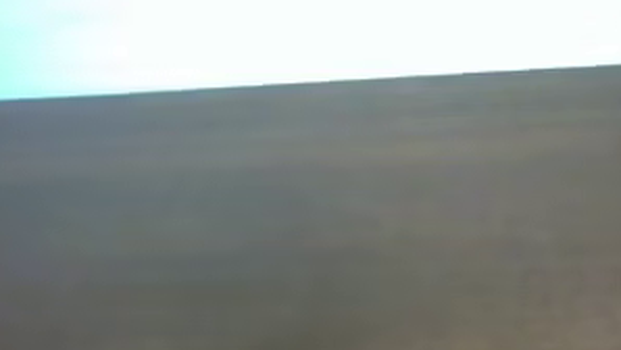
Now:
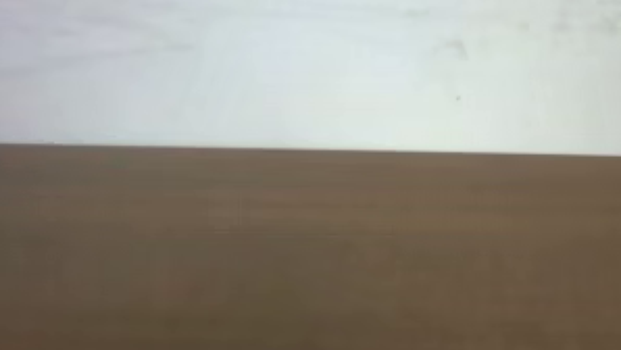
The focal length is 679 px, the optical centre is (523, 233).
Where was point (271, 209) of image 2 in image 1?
[269, 147]
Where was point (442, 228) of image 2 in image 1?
[428, 153]
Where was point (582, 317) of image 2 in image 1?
[559, 229]
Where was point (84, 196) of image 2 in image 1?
[91, 148]
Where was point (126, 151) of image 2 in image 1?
[118, 97]
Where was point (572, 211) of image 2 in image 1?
[546, 127]
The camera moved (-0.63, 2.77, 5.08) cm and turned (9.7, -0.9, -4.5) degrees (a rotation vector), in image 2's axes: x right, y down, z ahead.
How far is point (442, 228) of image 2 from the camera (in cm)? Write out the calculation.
Match in image 1: (428, 153)
Lens distortion: small
With the camera's turn undone = (428, 153) rotated by (-9.7, 0.9, 4.5) degrees = (441, 262)
Disparity in y = 262 − 228 = 34 px
Pixels from centre = 262 − 233 = 29 px
Depth = (focal length × move down − pixels from centre × move ahead) / disparity = (679 × 2.77 − 29 × 5.08) / 34 = (1880.83 − 147.32) / 34 = 1733.51 / 34 = 51.0 cm
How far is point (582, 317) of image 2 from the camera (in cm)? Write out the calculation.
Match in image 1: (559, 229)
Lens distortion: small
With the camera's turn undone = (559, 229) rotated by (-9.7, 0.9, 4.5) degrees = (566, 348)
Disparity in y = 348 − 317 = 31 px
Pixels from centre = 348 − 233 = 115 px
Depth = (focal length × move down − pixels from centre × move ahead) / disparity = (679 × 2.77 − 115 × 5.08) / 31 = (1880.83 − 584.2) / 31 = 1296.63 / 31 = 41.8 cm
